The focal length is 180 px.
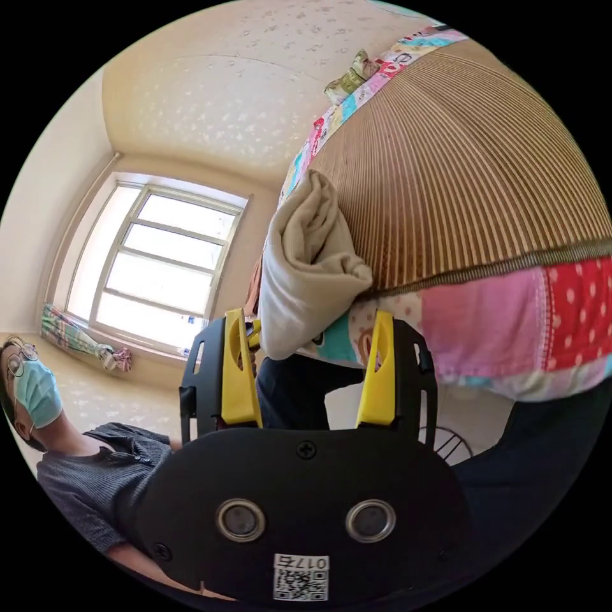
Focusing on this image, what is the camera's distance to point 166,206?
4.726 feet

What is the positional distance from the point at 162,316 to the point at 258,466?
2.004m

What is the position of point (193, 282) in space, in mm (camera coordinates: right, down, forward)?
(-1153, -316, 1605)

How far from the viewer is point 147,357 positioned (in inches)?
49.59

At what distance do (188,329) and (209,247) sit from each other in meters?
0.878

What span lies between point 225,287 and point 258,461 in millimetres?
1736

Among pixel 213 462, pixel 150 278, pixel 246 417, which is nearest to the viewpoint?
pixel 213 462

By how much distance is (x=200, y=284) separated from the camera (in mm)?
1636

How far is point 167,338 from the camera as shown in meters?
1.462

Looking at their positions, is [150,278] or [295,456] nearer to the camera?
[295,456]

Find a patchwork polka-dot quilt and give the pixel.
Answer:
(484, 325)

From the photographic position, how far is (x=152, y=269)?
1.415 metres

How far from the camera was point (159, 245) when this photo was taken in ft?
4.725

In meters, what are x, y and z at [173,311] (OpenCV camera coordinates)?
(-1.324, -0.016, 1.494)

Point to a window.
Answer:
(166, 261)

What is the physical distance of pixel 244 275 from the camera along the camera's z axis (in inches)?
64.32

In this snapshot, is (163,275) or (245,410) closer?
(245,410)

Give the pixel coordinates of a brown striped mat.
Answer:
(459,159)

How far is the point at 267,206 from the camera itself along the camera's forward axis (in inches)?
67.06

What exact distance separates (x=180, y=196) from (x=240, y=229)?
2.956 ft
